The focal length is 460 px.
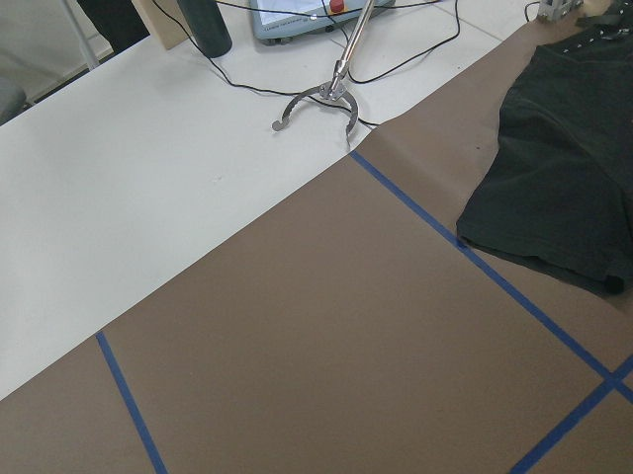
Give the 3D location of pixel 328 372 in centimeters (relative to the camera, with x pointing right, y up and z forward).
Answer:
(1.3, -14.3, 49.2)

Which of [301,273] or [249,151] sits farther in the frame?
[249,151]

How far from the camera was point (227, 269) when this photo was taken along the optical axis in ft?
1.906

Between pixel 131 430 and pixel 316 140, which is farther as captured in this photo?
pixel 316 140

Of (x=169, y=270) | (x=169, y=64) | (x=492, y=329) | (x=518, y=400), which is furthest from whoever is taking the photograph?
(x=169, y=64)

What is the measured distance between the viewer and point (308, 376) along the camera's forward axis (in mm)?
493

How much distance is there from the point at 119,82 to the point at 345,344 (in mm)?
813

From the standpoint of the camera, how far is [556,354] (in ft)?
1.496

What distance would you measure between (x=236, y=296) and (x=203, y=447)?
169 mm

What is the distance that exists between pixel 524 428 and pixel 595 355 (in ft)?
0.335

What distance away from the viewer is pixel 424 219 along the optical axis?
0.562 meters

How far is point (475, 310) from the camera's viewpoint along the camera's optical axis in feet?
1.622

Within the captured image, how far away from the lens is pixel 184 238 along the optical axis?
75.0 cm

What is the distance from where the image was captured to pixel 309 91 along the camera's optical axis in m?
0.834

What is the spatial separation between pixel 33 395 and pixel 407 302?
17.96 inches

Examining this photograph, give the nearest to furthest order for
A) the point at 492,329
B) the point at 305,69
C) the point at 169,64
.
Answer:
the point at 492,329
the point at 305,69
the point at 169,64

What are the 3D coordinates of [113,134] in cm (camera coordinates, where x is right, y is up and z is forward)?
(-40.5, 20.9, 91.3)

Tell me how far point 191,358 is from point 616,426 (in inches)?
17.08

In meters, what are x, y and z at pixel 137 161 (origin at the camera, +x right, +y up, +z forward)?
(-0.335, 0.147, 0.862)

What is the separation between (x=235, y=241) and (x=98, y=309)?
0.920 feet

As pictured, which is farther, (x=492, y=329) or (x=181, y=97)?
(x=181, y=97)

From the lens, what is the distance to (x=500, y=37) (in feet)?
2.770

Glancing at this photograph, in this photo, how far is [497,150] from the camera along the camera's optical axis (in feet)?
1.949
